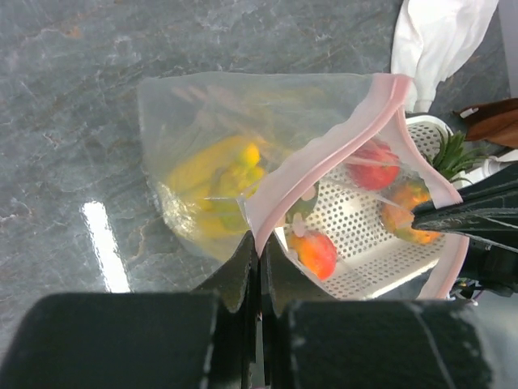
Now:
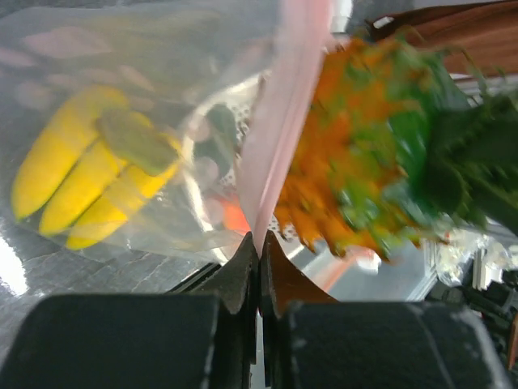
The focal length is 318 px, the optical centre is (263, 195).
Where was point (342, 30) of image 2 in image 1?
[425, 111]
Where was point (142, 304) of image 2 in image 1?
on the gripper
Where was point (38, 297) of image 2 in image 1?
[154, 284]
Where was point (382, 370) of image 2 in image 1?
on the gripper
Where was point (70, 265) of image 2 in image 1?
[179, 266]
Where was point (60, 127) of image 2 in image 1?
[195, 163]
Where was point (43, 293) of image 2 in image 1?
[157, 283]
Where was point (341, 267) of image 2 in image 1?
hidden
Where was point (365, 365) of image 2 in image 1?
on the gripper
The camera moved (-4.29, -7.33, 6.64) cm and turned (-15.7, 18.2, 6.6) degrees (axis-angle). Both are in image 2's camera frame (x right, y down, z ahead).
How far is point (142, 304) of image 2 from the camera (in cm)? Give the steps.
Match in image 1: it moves with the camera, so can't triangulate
Depth by eye: about 3.3 cm
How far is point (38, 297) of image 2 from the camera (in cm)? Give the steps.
Match in image 1: (154, 284)
Lens distortion: small
Without the rotation = (154, 284) rotated by (15.7, -18.2, -6.6) degrees = (39, 221)
Disparity in y = 221 - 297 = -76 px
Pixels from centre = 221 - 195 = 26 px
Depth = (focal length * move down - pixels from centre * move ahead) / disparity = (318 * (-7.33) - 26 * 6.64) / (-76) = (-2330.94 - 172.64) / (-76) = -2503.58 / (-76) = 32.9 cm
